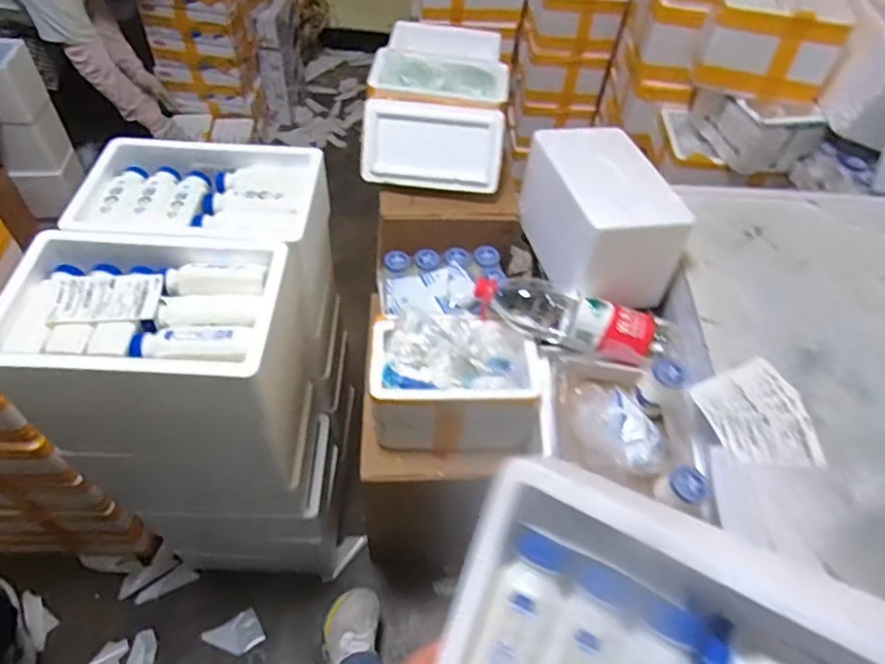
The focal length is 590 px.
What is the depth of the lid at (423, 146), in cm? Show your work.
Endpoints: (361, 140), (503, 153)
True size ≈ 26.3 cm
Size in pixels = √((503 − 361)² + (153 − 140)²) = 143 px
Distance from the camera = focal length × true size / size in pixels = 590 × 26.3 / 143 = 108.5 cm
